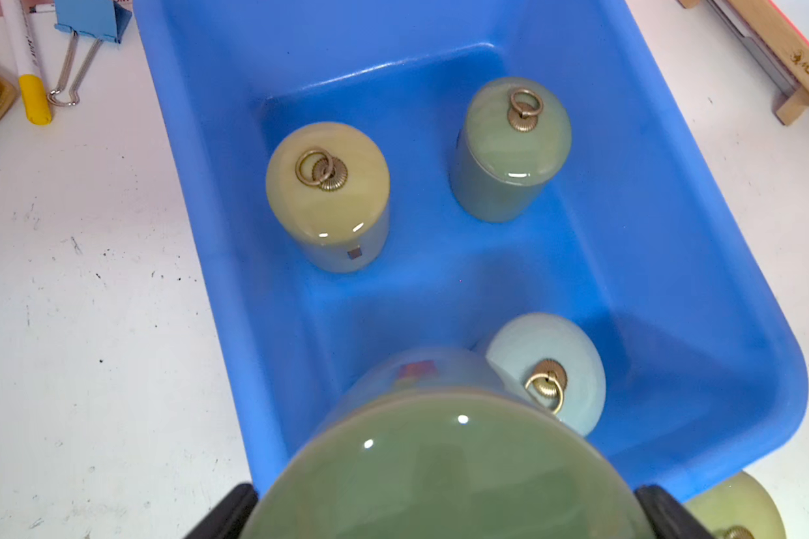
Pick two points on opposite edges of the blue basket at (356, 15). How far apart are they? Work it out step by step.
Real size: about 30.4 cm
Edge pixels: (205, 276), (698, 152)
Size in the image = sqrt((698 - 205)^2 + (276 - 152)^2) = 508 px
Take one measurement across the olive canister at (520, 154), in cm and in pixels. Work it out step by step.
Real size: about 7.5 cm
Edge pixels: (459, 134), (560, 168)
Size in the image = sqrt((560 - 459)^2 + (168 - 134)^2) = 107 px
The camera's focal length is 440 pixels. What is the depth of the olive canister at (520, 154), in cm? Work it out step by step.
Distance from the camera = focal length * real size / size in the image = 440 * 7.5 / 107 = 30.8 cm
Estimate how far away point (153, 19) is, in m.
0.258
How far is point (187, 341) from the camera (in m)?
0.335
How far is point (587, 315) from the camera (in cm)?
37.9
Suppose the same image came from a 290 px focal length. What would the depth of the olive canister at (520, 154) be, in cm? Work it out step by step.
Distance from the camera = focal length * real size / size in the image = 290 * 7.5 / 107 = 20.3 cm
